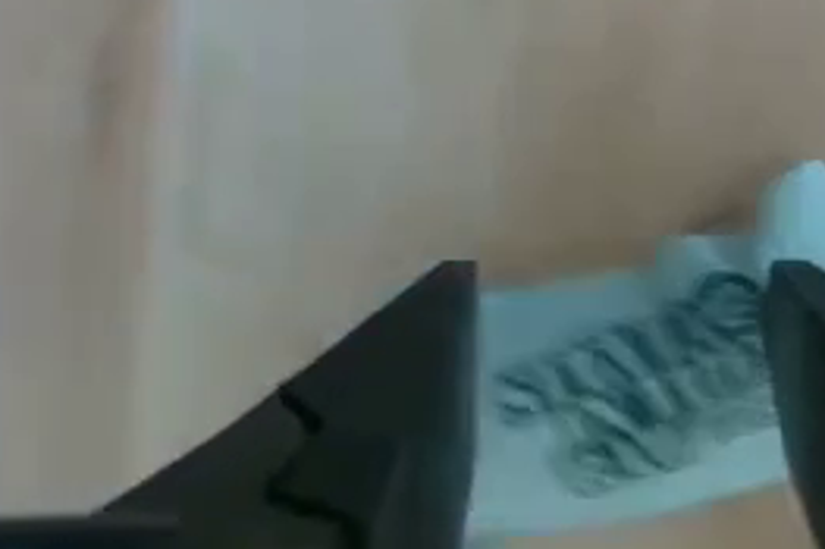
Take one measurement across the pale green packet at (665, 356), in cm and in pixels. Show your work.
True size ≈ 2.8 cm
Opposite edges: (631, 272), (723, 498)
Size in pixels = sqrt((723 - 631)^2 + (498 - 272)^2) = 244 px
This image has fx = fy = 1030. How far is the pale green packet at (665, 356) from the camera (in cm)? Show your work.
Depth = focal length * true size / size in pixels = 1030 * 2.8 / 244 = 11.8 cm
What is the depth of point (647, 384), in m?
0.112
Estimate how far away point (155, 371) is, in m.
0.127
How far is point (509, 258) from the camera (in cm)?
12.2
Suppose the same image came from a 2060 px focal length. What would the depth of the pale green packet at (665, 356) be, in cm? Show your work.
Depth = focal length * true size / size in pixels = 2060 * 2.8 / 244 = 23.6 cm
